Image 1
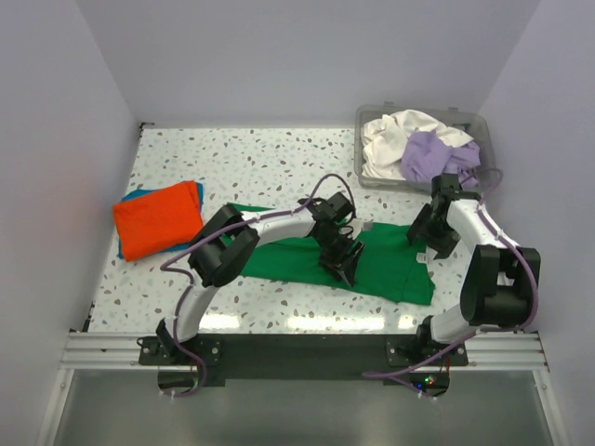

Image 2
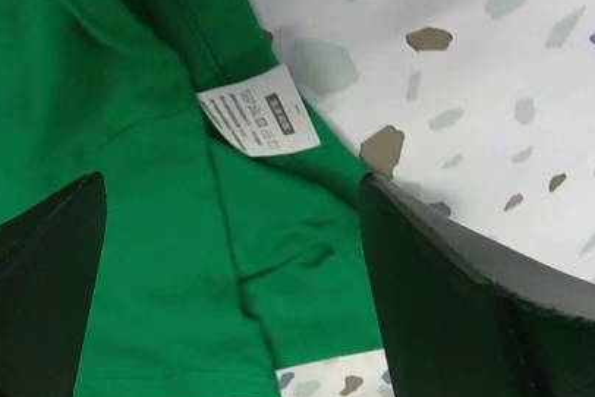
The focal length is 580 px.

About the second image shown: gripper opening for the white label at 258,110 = 0.029 m
